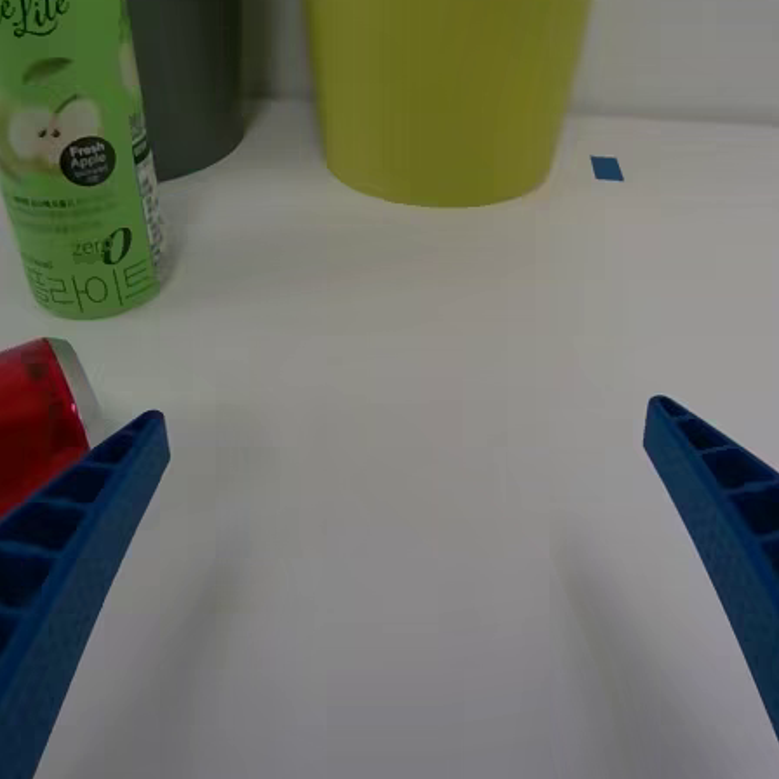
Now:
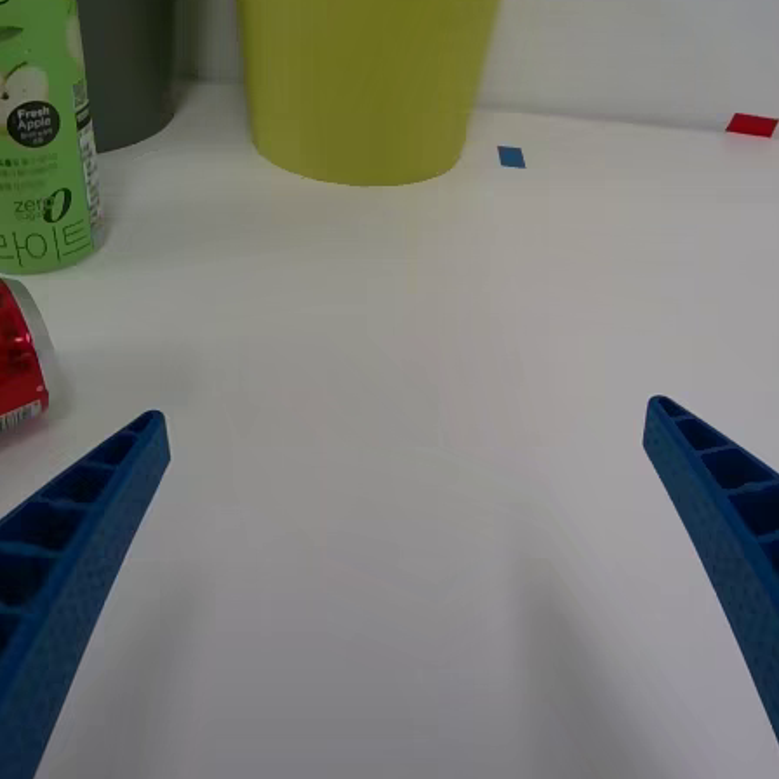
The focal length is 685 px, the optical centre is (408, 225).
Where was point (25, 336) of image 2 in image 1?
[70, 406]
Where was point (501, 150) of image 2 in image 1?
[595, 161]
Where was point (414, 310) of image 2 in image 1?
[507, 354]
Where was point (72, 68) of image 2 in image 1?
[126, 98]
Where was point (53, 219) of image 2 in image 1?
[112, 261]
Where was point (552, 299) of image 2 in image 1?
[665, 338]
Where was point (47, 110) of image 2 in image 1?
[102, 145]
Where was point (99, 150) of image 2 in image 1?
[163, 179]
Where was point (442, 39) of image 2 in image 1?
[528, 43]
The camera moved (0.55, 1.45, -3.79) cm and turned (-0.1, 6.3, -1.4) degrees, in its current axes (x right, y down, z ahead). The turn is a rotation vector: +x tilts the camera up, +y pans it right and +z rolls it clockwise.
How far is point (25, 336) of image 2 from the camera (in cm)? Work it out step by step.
Same point in image 1: (70, 406)
Lens distortion: small
Without the rotation = (70, 406) rotated by (0.1, -6.3, 1.4) degrees = (-34, 407)
Parallax in y = 407 - 336 = 71 px
Pixels from centre = 407 - 225 = 182 px
Depth = (focal length * move down - pixels from centre * move ahead) / parallax = (685 * 1.45 - 182 * (-3.79)) / 71 = (993.25 - (-689.78)) / 71 = 1683.03 / 71 = 23.7 cm
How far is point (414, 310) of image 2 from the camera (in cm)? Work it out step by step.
Same point in image 1: (507, 354)
Lens distortion: small
Without the rotation = (507, 354) rotated by (0.1, -6.3, 1.4) degrees = (428, 353)
Parallax in y = 353 - 310 = 43 px
Pixels from centre = 353 - 225 = 128 px
Depth = (focal length * move down - pixels from centre * move ahead) / parallax = (685 * 1.45 - 128 * (-3.79)) / 43 = (993.25 - (-485.12)) / 43 = 1478.37 / 43 = 34.4 cm
